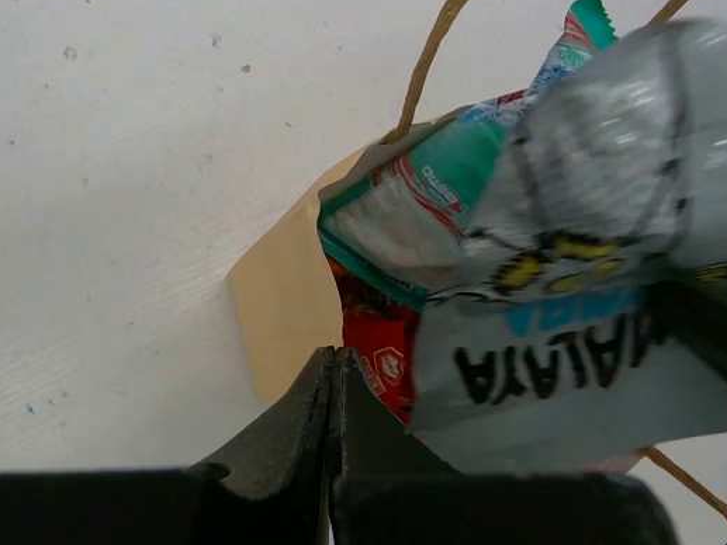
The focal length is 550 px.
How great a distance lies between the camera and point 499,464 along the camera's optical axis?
6.91 inches

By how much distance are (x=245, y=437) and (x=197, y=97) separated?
0.316 meters

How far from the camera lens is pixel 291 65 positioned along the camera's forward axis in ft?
1.242

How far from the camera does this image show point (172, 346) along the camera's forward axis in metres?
0.333

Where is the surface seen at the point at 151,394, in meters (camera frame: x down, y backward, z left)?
(0.072, -0.326, 0.126)

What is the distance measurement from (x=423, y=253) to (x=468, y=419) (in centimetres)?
5.7

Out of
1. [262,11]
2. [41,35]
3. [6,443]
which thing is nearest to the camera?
[6,443]

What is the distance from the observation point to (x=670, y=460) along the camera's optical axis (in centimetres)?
40.6

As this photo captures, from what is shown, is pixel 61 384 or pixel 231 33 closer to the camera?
pixel 61 384

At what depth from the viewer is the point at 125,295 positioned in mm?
329

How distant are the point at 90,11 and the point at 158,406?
0.251 meters

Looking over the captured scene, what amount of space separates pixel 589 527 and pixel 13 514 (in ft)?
0.110

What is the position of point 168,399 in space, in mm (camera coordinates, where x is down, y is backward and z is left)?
(76, -328, 117)

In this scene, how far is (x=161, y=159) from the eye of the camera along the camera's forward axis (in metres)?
0.344

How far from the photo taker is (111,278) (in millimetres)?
327

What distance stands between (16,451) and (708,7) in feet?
2.185

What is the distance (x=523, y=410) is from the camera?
0.584 ft

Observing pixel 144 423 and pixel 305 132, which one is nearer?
pixel 144 423

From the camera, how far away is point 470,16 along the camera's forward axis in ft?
1.409

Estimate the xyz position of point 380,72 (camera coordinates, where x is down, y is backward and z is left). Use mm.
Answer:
(-147, -399, -12)

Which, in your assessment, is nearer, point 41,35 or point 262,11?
point 41,35

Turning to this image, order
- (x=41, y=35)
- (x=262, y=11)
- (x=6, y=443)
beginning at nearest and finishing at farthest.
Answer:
1. (x=6, y=443)
2. (x=41, y=35)
3. (x=262, y=11)

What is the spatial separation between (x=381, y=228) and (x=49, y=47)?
272 mm
